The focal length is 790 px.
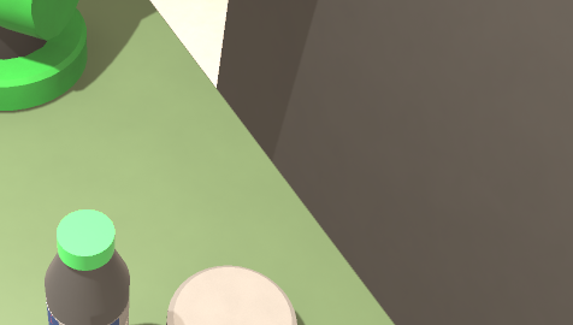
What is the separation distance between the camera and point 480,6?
2.653ft

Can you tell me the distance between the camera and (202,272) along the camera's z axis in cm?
53.3

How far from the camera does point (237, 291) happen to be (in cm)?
52.8

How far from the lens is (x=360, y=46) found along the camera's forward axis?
3.281 ft

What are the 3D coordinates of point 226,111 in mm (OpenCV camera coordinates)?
(-52, -44, 688)

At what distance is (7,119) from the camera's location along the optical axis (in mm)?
640

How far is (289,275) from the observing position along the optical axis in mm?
586

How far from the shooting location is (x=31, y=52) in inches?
25.45

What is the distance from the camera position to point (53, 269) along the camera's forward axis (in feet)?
1.39

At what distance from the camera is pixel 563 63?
74.6cm
